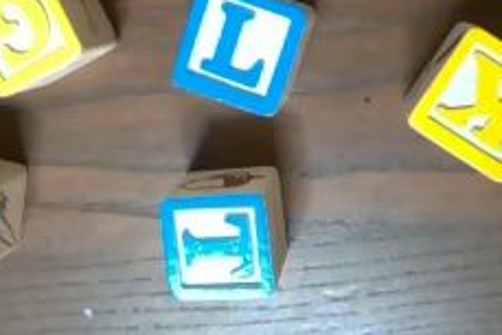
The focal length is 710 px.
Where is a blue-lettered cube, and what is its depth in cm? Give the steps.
Location: (248, 25)
Opposite edges: (187, 30), (296, 64)
Size in pixels = √((296 - 187)² + (64 - 30)²) = 114 px
Physical size ≈ 3.0 cm
Distance = focal length · physical size / size in pixels = 710 · 3.0 / 114 = 18.7 cm
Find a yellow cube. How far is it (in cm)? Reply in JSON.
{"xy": [487, 99], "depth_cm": 17.9}
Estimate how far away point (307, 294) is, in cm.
22.5
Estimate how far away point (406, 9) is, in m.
0.210
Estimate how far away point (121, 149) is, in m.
0.230
